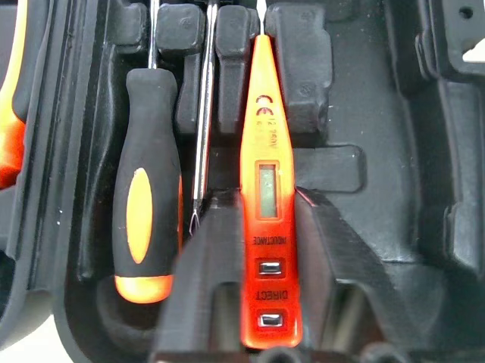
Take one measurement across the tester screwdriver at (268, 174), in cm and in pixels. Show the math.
Physical span: about 1.6 cm
Edge pixels: (240, 174), (293, 174)
Span in pixels = 293 - 240 = 53 px
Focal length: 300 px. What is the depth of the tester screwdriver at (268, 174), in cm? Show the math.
Depth = focal length * physical span / span in pixels = 300 * 1.6 / 53 = 9.1 cm
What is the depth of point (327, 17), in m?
0.122
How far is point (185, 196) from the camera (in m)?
0.109
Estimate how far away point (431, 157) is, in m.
0.104
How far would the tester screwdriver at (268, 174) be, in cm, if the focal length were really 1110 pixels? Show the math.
Depth = focal length * physical span / span in pixels = 1110 * 1.6 / 53 = 33.5 cm
